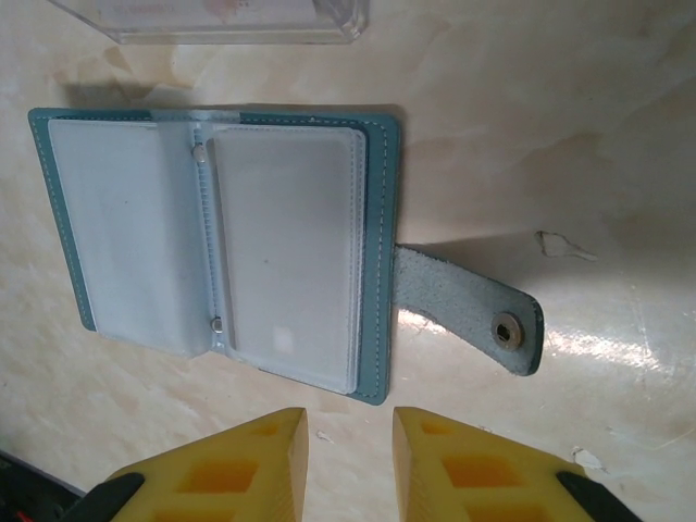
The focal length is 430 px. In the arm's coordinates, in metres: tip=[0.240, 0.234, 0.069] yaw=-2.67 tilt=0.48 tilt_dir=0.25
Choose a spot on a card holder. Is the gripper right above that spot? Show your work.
Card holder: pixel (218, 250)
Going straight down, the gripper lands at: (426, 323)
Error right in the picture ≈ -0.081 m
Error up in the picture ≈ 0.015 m
Picture right, in the arm's axes = (cos(yaw), sin(yaw)) = (cos(-2.67), sin(-2.67)) = (-0.891, -0.454)
Picture up, in the arm's axes = (-sin(yaw), cos(yaw)) = (0.454, -0.891)
Move = error right × picture right + error up × picture up = -0.081 × (-0.891, -0.454) + 0.015 × (0.454, -0.891) = (0.079, 0.023) m
Goal = tip + move = (0.240, 0.234) + (0.079, 0.023) = (0.319, 0.257) m
Distance to move = √(0.079² + 0.023²) = 0.082 m
Lined up (within 0.02 m)? 0.082 ≥ 0.02, so no
